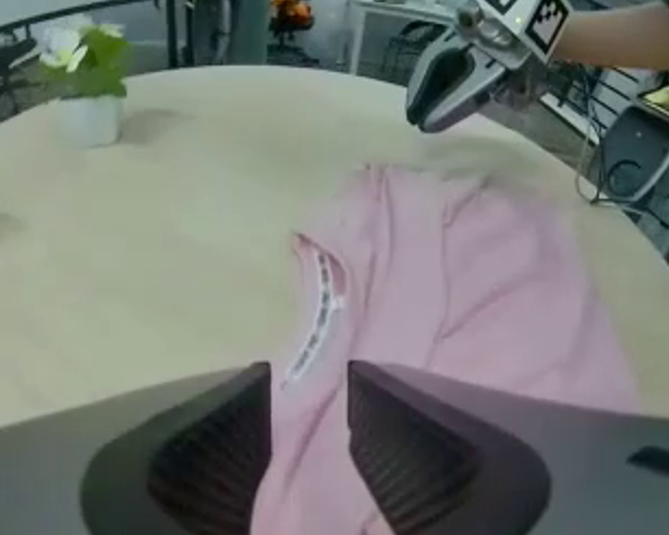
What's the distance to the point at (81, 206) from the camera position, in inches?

10.5 in

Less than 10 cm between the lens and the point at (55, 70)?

no

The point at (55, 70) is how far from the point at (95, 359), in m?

0.296 m

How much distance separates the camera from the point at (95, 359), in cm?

18.9 cm

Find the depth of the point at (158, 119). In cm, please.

39.0 cm

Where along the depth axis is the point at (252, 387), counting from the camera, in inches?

4.0 in

